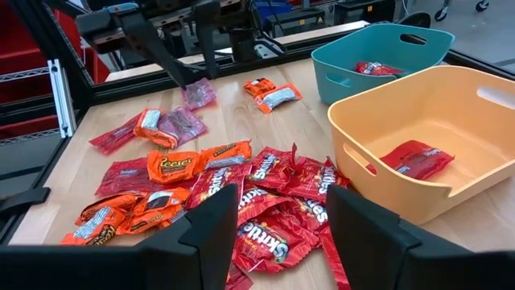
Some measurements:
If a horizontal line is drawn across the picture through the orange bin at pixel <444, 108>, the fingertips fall below it.
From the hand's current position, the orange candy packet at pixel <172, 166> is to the left.
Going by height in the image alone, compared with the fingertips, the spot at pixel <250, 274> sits lower.
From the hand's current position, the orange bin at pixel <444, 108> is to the right.
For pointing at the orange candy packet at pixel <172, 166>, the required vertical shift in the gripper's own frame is down.
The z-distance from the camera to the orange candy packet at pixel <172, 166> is 34.7 cm.
